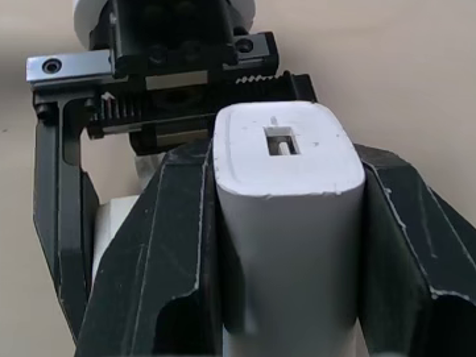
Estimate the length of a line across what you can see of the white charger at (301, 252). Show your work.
True size: about 1.7 cm
Endpoints: (238, 255), (358, 250)
Size in the image = sqrt((358 - 238)^2 + (255 - 250)^2) = 120 px
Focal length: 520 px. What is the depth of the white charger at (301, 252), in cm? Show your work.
Distance = focal length * true size / size in the image = 520 * 1.7 / 120 = 7.4 cm
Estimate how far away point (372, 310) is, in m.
0.073
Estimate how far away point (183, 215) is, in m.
0.068
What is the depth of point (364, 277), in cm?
7.6
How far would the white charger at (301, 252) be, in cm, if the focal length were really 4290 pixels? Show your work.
Distance = focal length * true size / size in the image = 4290 * 1.7 / 120 = 60.8 cm
